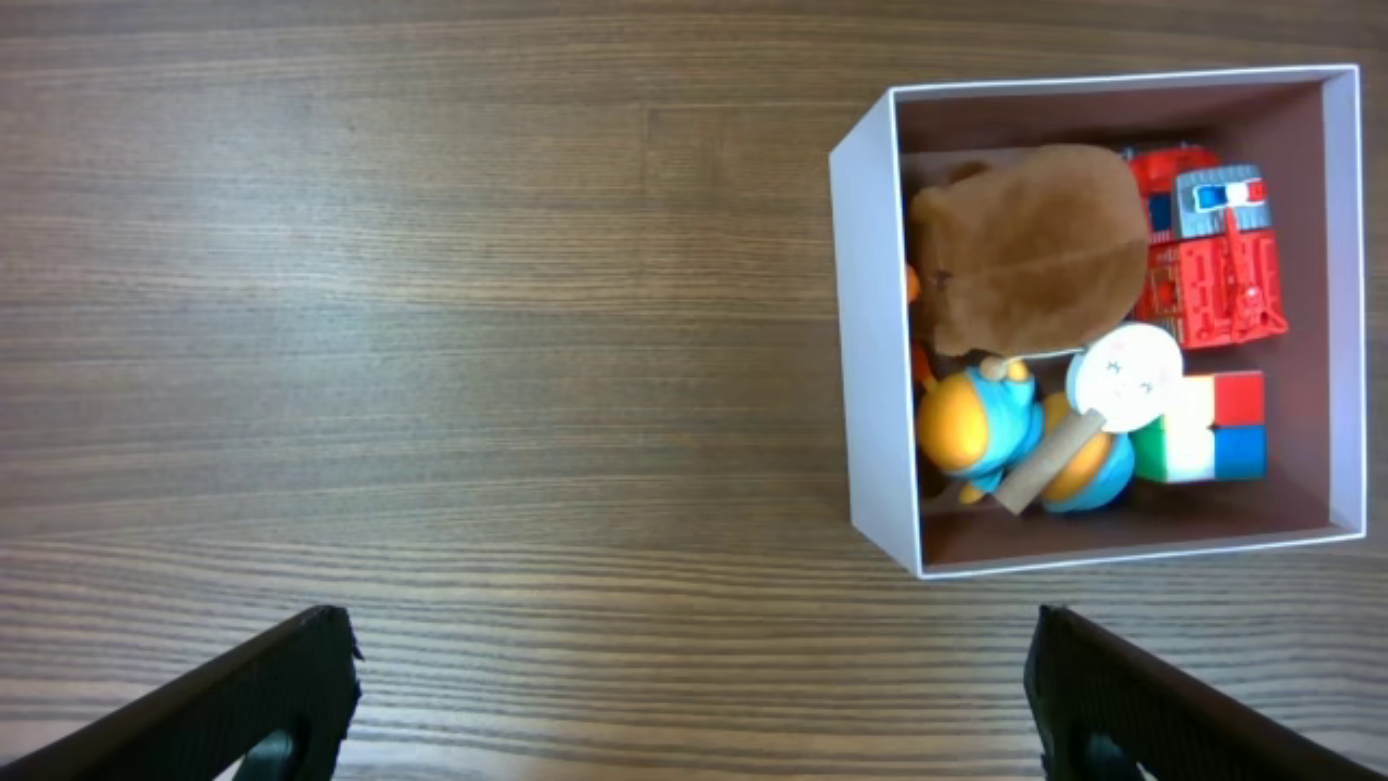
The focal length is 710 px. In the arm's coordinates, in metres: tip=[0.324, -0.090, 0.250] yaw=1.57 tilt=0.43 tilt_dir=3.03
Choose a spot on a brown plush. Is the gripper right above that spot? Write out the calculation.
Brown plush: pixel (1029, 259)
Going straight down, the gripper lands at: (666, 443)
Gap right in the picture ≈ 0.146 m
Gap up in the picture ≈ 0.084 m
Picture right, in the arm's axes = (cos(yaw), sin(yaw)) = (cos(1.57), sin(1.57)) = (0.001, 1.000)
Picture up, in the arm's axes = (-sin(yaw), cos(yaw)) = (-1.000, 0.001)
Move = gap right × picture right + gap up × picture up = 0.146 × (0.001, 1.000) + 0.084 × (-1.000, 0.001) = (-0.084, 0.146) m
Goal = tip + move = (0.324, -0.090) + (-0.084, 0.146) = (0.240, 0.056) m
Distance to move = √((-0.084)² + 0.146²) = 0.168 m
Lined up (within 0.02 m)? 0.168 ≥ 0.02, so no
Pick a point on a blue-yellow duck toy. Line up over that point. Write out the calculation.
Blue-yellow duck toy: pixel (985, 424)
Going straight down, the gripper lands at: (666, 443)
Gap right in the picture ≈ 0.142 m
Gap up in the picture ≈ 0.015 m
Picture right, in the arm's axes = (cos(yaw), sin(yaw)) = (cos(1.57), sin(1.57)) = (0.001, 1.000)
Picture up, in the arm's axes = (-sin(yaw), cos(yaw)) = (-1.000, 0.001)
Move = gap right × picture right + gap up × picture up = 0.142 × (0.001, 1.000) + 0.015 × (-1.000, 0.001) = (-0.015, 0.142) m
Goal = tip + move = (0.324, -0.090) + (-0.015, 0.142) = (0.309, 0.052) m
Distance to move = √((-0.015)² + 0.142²) = 0.143 m
Lined up before the move (within 0.02 m)? 0.143 ≥ 0.02, so no
